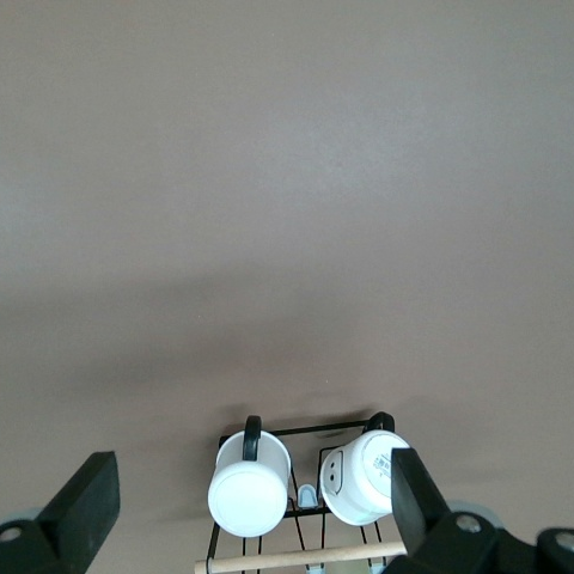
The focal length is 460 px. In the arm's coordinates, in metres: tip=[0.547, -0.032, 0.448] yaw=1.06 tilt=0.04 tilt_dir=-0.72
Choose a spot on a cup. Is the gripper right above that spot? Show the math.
Cup: pixel (250, 481)
Where the gripper would land: (277, 280)
Gap right in the image ≈ -0.029 m
Gap up in the image ≈ -0.201 m
Image right, in the arm's axes = (cos(yaw), sin(yaw)) = (cos(1.06), sin(1.06)) = (0.489, 0.872)
Image up, in the arm's axes = (-sin(yaw), cos(yaw)) = (-0.872, 0.489)
Move = gap right × image right + gap up × image up = -0.029 × (0.489, 0.872) + (-0.201) × (-0.872, 0.489) = (0.161, -0.124) m
Goal = tip + move = (0.547, -0.032) + (0.161, -0.124) = (0.708, -0.156) m
Distance to move = √(0.161² + (-0.124)²) = 0.203 m
Lined up (within 0.02 m)? 0.203 ≥ 0.02, so no
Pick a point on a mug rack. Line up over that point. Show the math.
Mug rack: pixel (377, 550)
Where the gripper would land: (277, 280)
Gap right in the image ≈ 0.111 m
Gap up in the image ≈ -0.290 m
Image right, in the arm's axes = (cos(yaw), sin(yaw)) = (cos(1.06), sin(1.06)) = (0.489, 0.872)
Image up, in the arm's axes = (-sin(yaw), cos(yaw)) = (-0.872, 0.489)
Move = gap right × image right + gap up × image up = 0.111 × (0.489, 0.872) + (-0.290) × (-0.872, 0.489) = (0.307, -0.045) m
Goal = tip + move = (0.547, -0.032) + (0.307, -0.045) = (0.854, -0.077) m
Distance to move = √(0.307² + (-0.045)²) = 0.310 m
Lined up to begin with (within 0.02 m)? 0.310 ≥ 0.02, so no
